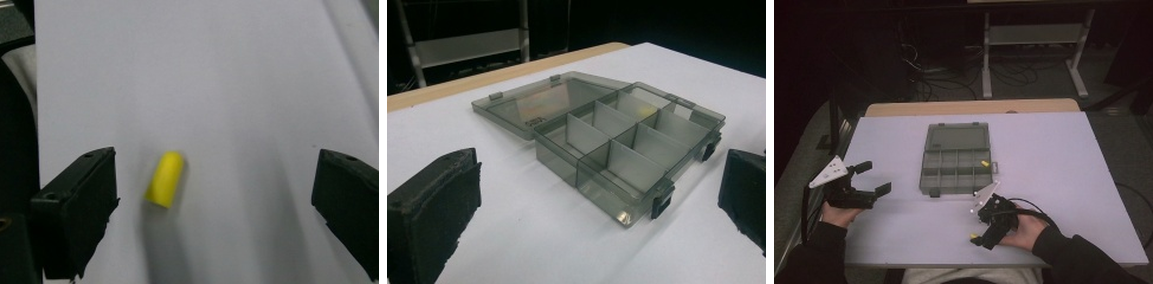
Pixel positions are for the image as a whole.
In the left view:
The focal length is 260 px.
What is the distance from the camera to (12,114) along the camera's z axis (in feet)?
0.542

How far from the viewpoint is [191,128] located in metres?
0.128

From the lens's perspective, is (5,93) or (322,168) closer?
(322,168)

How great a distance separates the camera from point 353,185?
2.76 inches

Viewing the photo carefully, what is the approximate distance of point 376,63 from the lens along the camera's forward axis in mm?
132

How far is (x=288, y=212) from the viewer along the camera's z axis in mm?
114

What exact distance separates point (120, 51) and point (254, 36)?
74 mm

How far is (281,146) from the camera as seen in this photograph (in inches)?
4.83

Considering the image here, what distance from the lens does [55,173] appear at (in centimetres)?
12.5

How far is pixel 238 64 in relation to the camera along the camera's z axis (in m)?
0.136

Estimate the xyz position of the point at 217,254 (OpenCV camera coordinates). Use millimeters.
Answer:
(12, 49, 111)

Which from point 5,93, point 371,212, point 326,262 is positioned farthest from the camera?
point 5,93

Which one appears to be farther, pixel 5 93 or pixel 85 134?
pixel 5 93

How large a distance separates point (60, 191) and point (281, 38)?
0.429 ft

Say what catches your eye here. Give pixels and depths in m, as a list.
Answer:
- yellow cylinder (166, 179): 0.112 m

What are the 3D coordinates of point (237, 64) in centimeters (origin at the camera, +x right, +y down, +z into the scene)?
(2.5, -4.1, 13.6)

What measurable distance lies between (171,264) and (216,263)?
1.9 cm

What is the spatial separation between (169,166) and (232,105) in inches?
1.77
